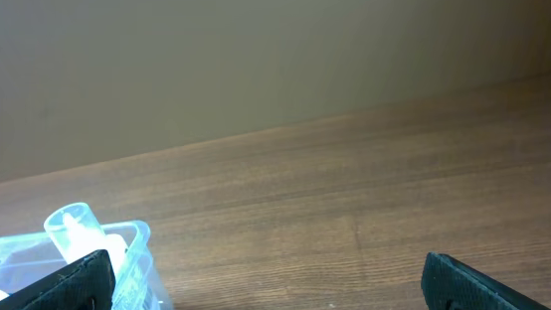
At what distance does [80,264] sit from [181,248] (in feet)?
1.057

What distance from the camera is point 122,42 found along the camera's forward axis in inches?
21.40

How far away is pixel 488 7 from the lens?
0.530m

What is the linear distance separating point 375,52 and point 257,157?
27.9cm

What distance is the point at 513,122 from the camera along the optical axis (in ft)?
1.558

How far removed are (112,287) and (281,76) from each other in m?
0.521

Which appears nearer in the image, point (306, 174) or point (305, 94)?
point (306, 174)

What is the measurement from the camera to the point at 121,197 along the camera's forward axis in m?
0.520

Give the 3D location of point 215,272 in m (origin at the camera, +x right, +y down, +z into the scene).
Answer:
(-0.063, 0.124, 0.341)

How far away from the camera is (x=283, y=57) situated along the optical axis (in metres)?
0.564

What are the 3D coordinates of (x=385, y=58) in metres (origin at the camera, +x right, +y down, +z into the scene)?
(0.196, -0.173, 0.569)

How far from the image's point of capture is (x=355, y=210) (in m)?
0.379

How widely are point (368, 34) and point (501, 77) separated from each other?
0.274 meters

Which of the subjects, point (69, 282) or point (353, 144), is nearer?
point (69, 282)

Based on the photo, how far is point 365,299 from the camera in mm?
278

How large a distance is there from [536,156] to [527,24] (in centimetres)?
29.4

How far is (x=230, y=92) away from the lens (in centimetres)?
59.4

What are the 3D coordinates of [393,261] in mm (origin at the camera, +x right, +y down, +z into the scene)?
(112, 101, 306)

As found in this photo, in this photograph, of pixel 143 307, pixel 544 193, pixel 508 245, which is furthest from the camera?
pixel 544 193

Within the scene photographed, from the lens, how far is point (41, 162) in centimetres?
65.7

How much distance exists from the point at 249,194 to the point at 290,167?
0.081 metres

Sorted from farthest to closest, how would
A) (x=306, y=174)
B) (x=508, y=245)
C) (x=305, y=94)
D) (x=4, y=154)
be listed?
1. (x=4, y=154)
2. (x=305, y=94)
3. (x=306, y=174)
4. (x=508, y=245)

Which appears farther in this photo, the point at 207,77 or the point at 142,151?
the point at 142,151
